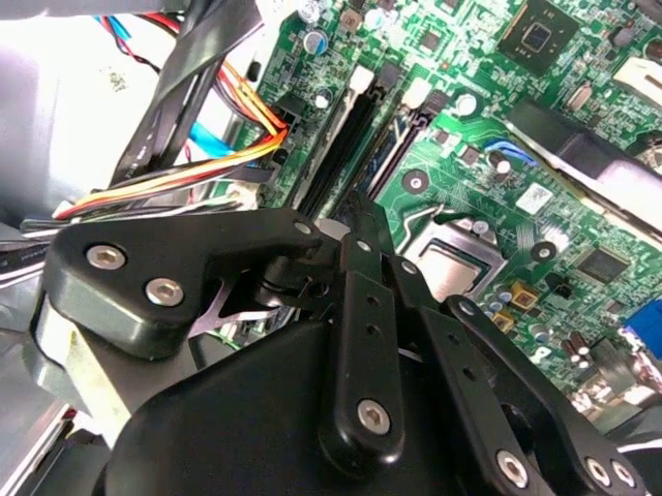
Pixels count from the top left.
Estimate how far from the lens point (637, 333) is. Maybe 21.4 centimeters.
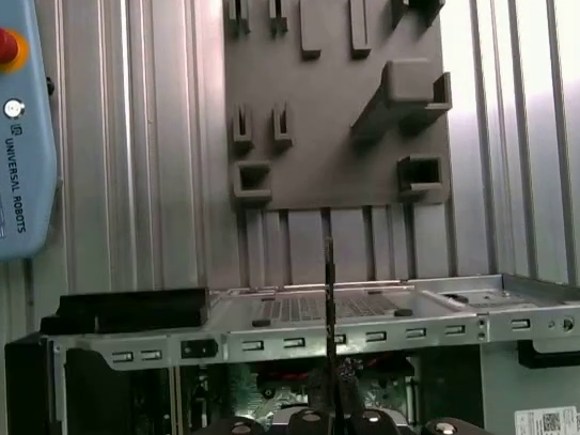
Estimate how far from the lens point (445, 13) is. Maybe 41.1 centimeters.
